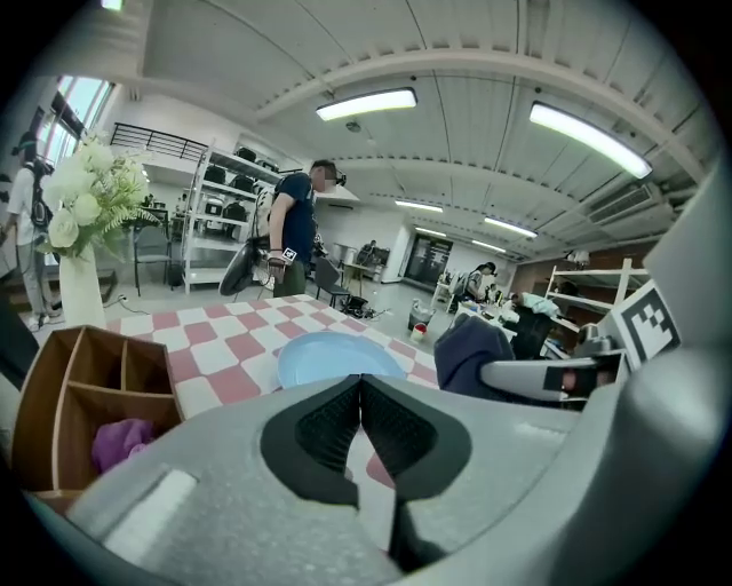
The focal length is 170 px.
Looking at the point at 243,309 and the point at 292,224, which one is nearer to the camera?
the point at 243,309

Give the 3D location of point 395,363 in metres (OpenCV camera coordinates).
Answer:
(0.075, 0.161, 0.362)

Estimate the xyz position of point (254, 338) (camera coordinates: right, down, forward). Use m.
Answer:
(-0.245, 0.110, 0.355)

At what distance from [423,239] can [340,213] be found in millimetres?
2791

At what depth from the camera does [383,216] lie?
16.308ft

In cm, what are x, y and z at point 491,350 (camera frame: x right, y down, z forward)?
(12.6, 5.9, 14.0)

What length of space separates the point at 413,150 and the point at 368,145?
79.4 cm

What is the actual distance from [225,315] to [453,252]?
18.656 feet

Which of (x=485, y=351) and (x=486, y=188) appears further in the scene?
(x=486, y=188)

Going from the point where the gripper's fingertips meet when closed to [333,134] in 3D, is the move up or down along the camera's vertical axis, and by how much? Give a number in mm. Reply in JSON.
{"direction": "up", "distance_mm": 2715}

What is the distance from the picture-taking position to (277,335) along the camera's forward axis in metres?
0.395

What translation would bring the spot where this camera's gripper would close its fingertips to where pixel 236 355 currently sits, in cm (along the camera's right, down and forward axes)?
(-25.2, 7.4, 17.4)

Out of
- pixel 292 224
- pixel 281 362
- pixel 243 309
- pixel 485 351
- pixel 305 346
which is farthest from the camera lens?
pixel 292 224

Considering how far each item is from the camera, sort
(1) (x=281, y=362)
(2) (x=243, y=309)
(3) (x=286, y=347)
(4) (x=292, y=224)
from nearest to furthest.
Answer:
(1) (x=281, y=362) → (3) (x=286, y=347) → (2) (x=243, y=309) → (4) (x=292, y=224)

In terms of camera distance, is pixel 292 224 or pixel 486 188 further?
pixel 486 188

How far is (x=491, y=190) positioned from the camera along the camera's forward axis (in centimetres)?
254.0

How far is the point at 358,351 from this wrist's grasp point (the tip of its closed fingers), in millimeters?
312

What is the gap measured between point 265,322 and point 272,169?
2.968 metres

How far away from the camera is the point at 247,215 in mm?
2267

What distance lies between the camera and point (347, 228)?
5.294 m

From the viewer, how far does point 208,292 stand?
6.342 ft

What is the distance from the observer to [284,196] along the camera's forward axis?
85.9 centimetres

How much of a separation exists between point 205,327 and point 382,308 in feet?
10.851

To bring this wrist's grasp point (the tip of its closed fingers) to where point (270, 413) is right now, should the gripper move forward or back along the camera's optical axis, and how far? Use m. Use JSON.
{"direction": "back", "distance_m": 0.053}

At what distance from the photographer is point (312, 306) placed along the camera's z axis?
63.7 centimetres

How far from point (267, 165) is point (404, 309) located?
3795 millimetres

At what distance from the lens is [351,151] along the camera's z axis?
2853mm
